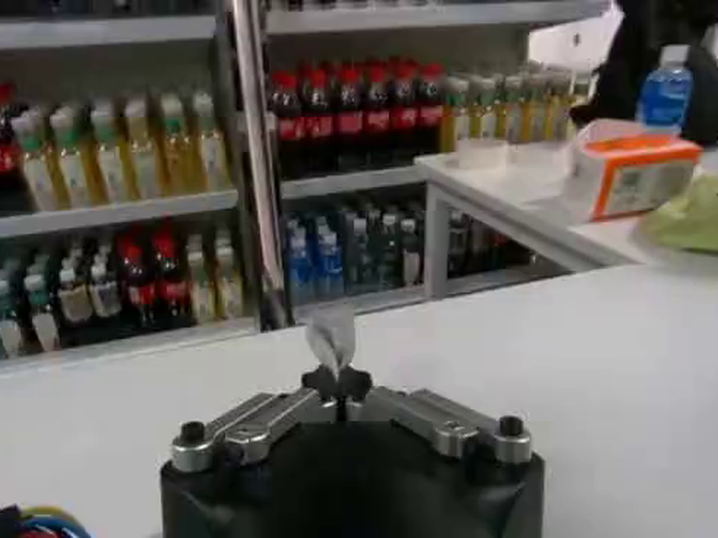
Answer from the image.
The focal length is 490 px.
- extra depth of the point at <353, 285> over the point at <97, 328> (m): 0.183
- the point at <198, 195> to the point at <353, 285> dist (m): 0.463
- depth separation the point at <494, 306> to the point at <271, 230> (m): 0.582
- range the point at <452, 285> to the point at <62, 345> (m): 0.965
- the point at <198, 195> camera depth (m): 1.067
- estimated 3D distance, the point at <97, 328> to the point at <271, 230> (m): 0.495
